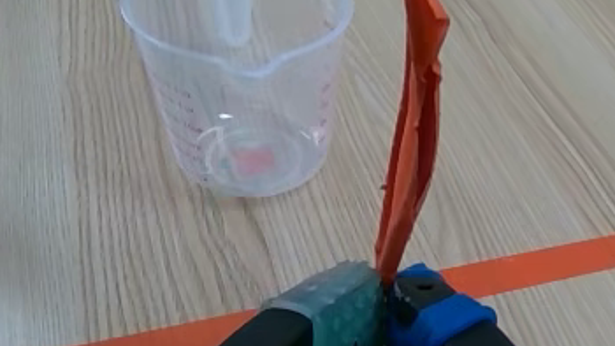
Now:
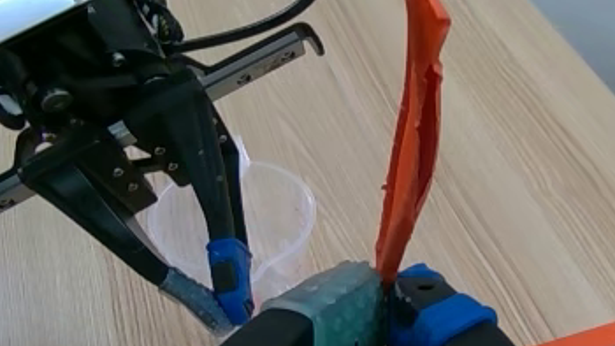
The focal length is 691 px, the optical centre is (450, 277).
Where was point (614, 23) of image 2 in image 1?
out of view
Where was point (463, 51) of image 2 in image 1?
out of view
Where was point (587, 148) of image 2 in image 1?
out of view
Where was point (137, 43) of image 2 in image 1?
out of view
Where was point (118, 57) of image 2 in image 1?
out of view
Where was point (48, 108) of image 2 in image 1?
out of view
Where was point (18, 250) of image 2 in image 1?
out of view
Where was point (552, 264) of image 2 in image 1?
out of view
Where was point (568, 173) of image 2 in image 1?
out of view
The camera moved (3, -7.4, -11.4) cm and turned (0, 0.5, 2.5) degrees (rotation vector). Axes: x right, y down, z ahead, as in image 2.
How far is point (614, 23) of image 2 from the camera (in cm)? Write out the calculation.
In image 1: out of view, so can't triangulate
Depth by eye ≈ 104.0 cm
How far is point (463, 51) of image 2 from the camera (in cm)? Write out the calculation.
In image 1: out of view, so can't triangulate
Depth by eye ≈ 68.3 cm
